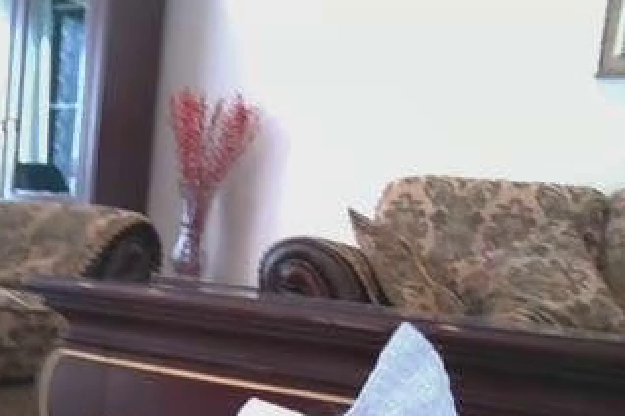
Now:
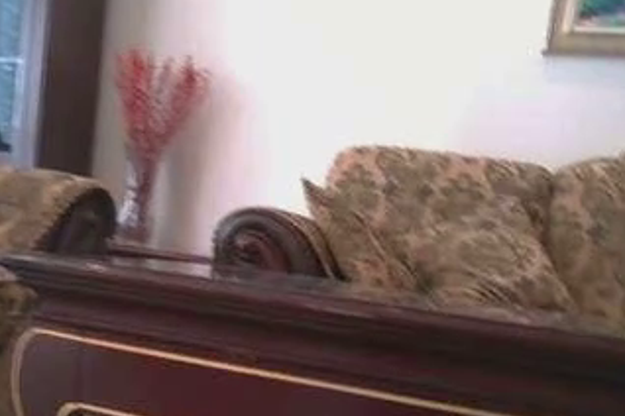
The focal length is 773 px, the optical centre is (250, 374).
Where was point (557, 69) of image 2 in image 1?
[610, 92]
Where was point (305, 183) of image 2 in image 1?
[351, 213]
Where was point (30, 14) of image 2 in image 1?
[87, 61]
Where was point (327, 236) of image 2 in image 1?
[372, 264]
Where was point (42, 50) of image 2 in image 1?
[98, 95]
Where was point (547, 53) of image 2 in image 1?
[599, 77]
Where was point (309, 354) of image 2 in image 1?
[323, 369]
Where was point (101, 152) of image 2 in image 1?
[156, 191]
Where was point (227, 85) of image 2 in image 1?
[277, 122]
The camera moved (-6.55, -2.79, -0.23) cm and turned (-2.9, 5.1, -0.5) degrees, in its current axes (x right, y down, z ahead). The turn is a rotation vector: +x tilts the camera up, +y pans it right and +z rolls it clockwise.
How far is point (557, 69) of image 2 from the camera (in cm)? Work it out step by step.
Match in image 1: (610, 92)
Lens distortion: small
Without the rotation = (610, 92) rotated by (2.9, -5.1, 0.5) degrees = (538, 61)
Parallax in x = 538 - 557 = -19 px
Pixels from centre = 538 - 250 = 288 px
Depth = (focal length * move right - pixels from centre * move ahead) / parallax = (773 * (-6.55) - 288 * (-0.23)) / (-19) = (-5063.15 - (-66.24)) / (-19) = -4996.91 / (-19) = 263.0 cm
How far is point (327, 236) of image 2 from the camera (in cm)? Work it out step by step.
Match in image 1: (372, 264)
Lens distortion: small
Without the rotation = (372, 264) rotated by (2.9, -5.1, 0.5) degrees = (304, 226)
Parallax in x = 304 - 327 = -23 px
Pixels from centre = 304 - 250 = 54 px
Depth = (focal length * move right - pixels from centre * move ahead) / parallax = (773 * (-6.55) - 54 * (-0.23)) / (-23) = (-5063.15 - (-12.42)) / (-23) = -5050.73 / (-23) = 219.6 cm
